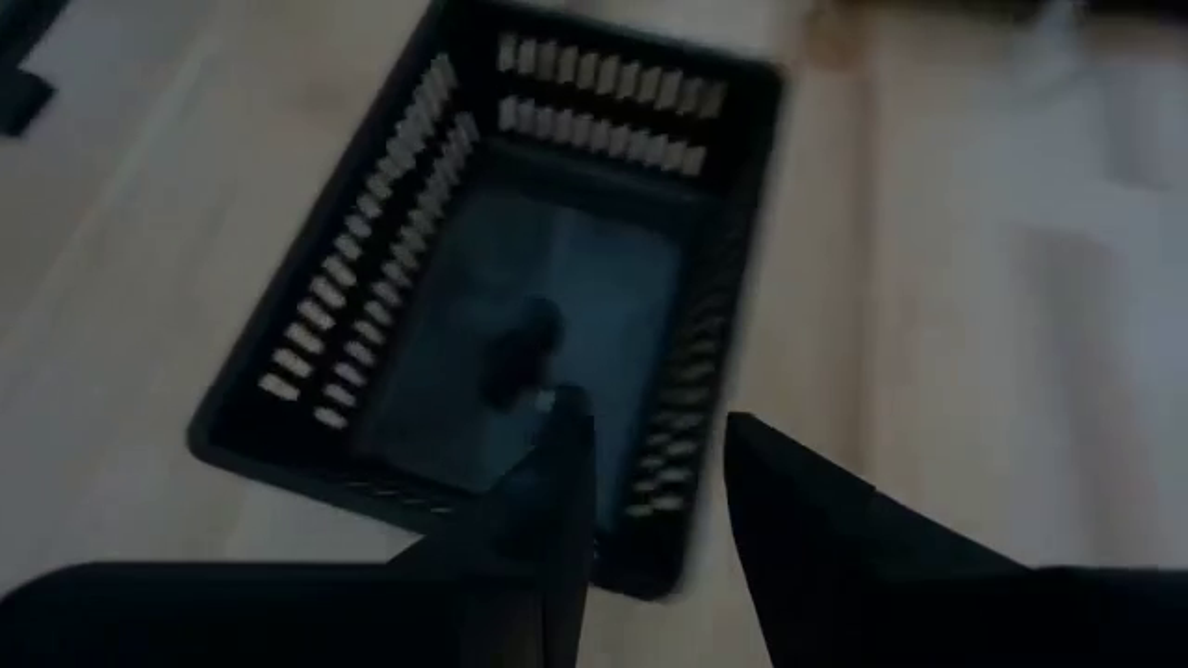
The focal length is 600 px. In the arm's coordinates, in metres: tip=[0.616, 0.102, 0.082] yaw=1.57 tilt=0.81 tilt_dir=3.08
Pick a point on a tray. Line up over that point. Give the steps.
Tray: pixel (353, 316)
Spot straight below the gripper: (625, 504)
Error right in the image ≈ -0.079 m
Error up in the image ≈ 0.050 m
Image right, in the arm's axes = (cos(yaw), sin(yaw)) = (cos(1.57), sin(1.57)) = (0.001, 1.000)
Image up, in the arm's axes = (-sin(yaw), cos(yaw)) = (-1.000, 0.001)
Move = error right × image right + error up × image up = -0.079 × (0.001, 1.000) + 0.050 × (-1.000, 0.001) = (-0.050, -0.079) m
Target = tip + move = (0.616, 0.102) + (-0.050, -0.079) = (0.566, 0.023) m
Distance to move = √((-0.050)² + (-0.079)²) = 0.093 m
Already lined up (within 0.02 m)? 0.093 ≥ 0.02, so no
